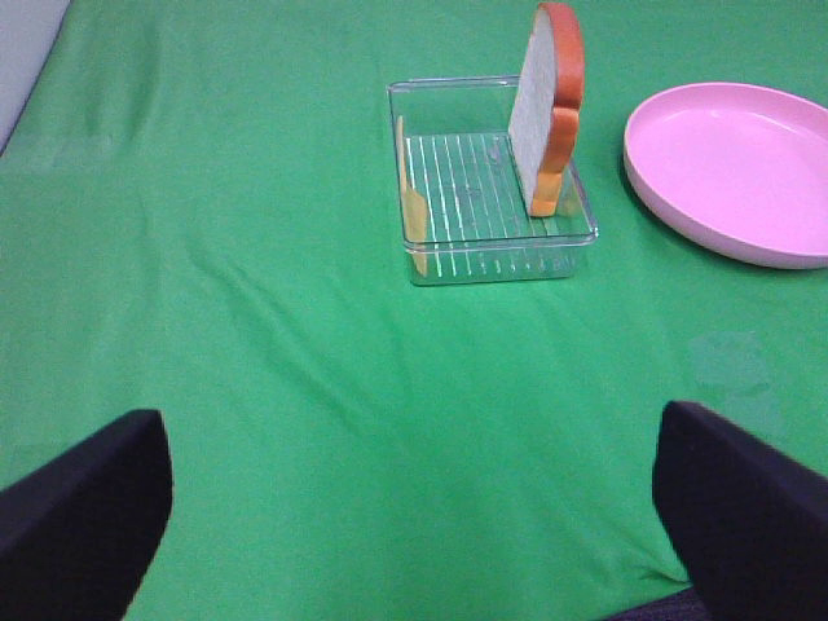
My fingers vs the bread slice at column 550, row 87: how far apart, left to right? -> right by 9.9 centimetres
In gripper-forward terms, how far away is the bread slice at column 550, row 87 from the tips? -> 34.8 centimetres
